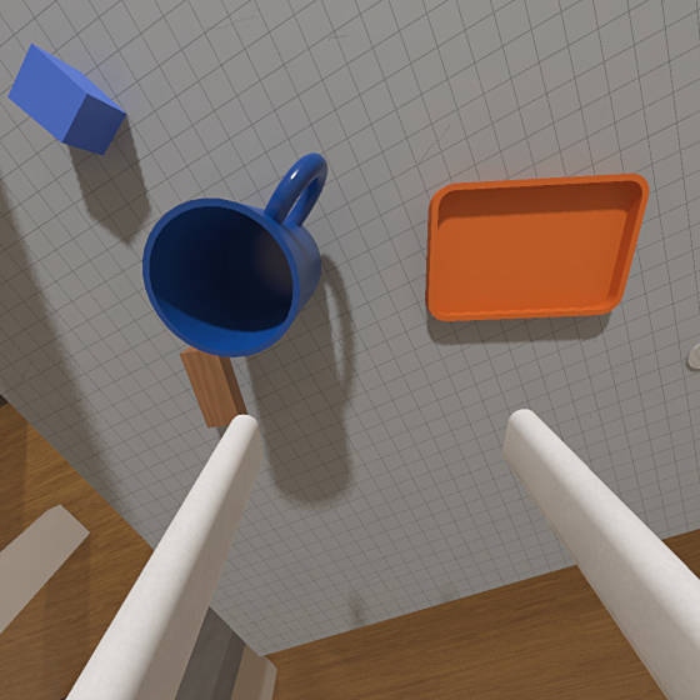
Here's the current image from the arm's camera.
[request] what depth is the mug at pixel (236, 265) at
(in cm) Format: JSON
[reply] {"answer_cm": 22.3}
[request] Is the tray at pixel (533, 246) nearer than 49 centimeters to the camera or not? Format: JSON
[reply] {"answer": true}
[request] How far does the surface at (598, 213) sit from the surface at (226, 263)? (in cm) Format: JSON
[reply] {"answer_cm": 25.4}
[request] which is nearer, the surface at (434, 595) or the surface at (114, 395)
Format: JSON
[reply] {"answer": "surface at (114, 395)"}
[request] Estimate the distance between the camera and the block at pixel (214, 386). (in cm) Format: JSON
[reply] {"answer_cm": 24.4}
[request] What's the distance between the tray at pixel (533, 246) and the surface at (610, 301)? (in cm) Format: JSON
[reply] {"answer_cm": 7.0}
